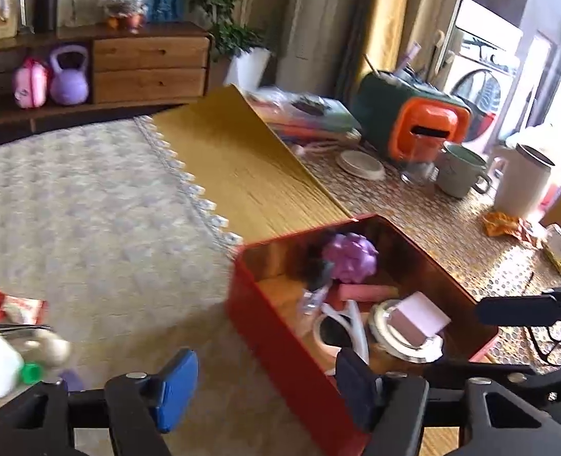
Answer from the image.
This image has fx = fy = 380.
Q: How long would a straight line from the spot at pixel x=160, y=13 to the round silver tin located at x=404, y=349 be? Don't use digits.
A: One thousand eight hundred eighty-five millimetres
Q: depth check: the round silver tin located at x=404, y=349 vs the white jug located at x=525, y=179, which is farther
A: The white jug
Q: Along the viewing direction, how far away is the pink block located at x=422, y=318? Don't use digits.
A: Three hundred twelve millimetres
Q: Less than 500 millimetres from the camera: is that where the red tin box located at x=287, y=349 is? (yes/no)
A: Yes
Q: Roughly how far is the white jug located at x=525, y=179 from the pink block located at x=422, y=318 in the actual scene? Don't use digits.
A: Four hundred twenty-five millimetres
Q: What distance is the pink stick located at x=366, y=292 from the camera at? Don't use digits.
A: Three hundred fifty-eight millimetres
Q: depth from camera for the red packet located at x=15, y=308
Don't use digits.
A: Two hundred sixty-four millimetres
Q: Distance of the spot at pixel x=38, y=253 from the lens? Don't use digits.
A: Three hundred forty millimetres
